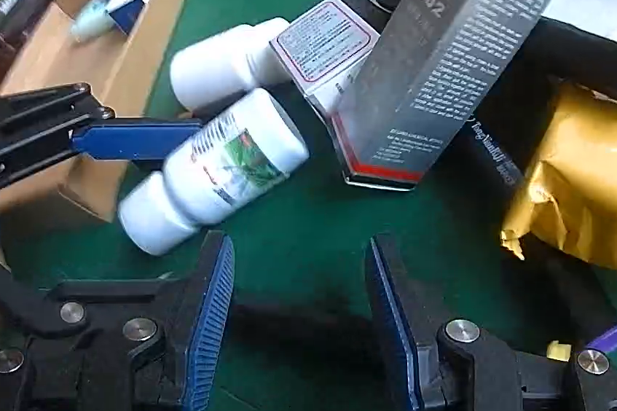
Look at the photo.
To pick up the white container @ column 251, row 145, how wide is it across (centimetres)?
Roughly 3.2 cm.
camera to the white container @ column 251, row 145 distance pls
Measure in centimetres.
Roughly 16.1 cm.
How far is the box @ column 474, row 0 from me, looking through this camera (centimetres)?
Roughly 9.7 cm.
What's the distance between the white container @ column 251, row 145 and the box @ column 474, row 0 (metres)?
Roughly 0.093 m.
